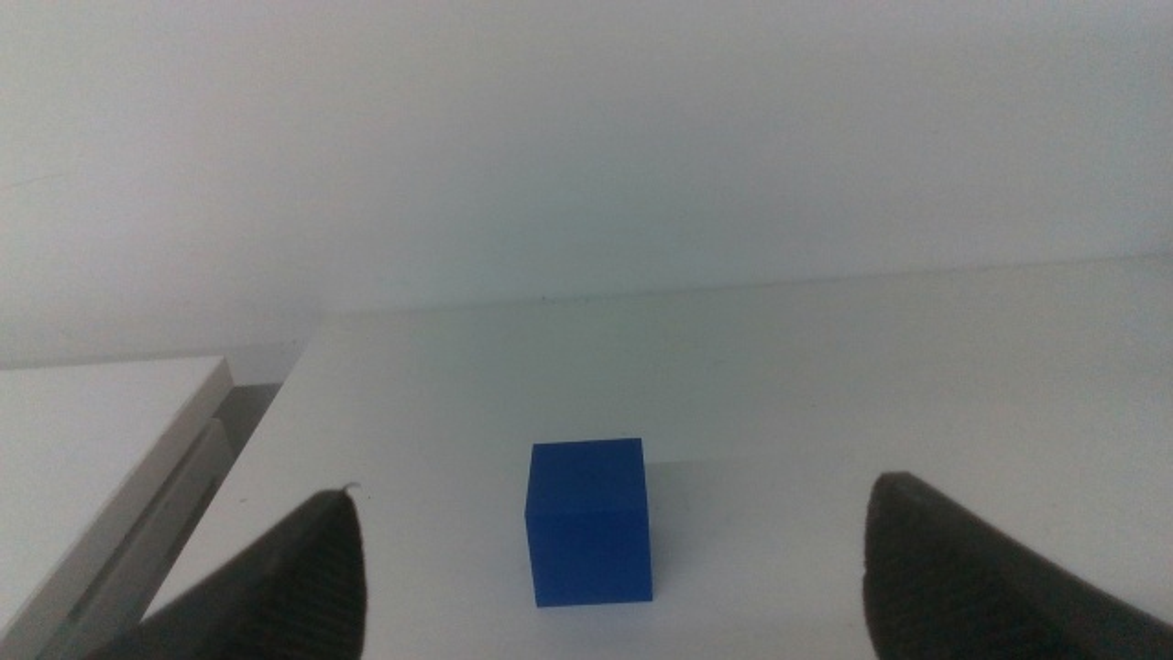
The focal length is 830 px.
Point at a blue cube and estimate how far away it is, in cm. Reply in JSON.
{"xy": [591, 523], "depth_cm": 33.7}
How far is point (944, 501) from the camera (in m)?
0.105
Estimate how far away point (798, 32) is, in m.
0.550
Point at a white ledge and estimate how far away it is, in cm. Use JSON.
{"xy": [92, 457], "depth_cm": 48.9}
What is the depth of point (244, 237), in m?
0.611
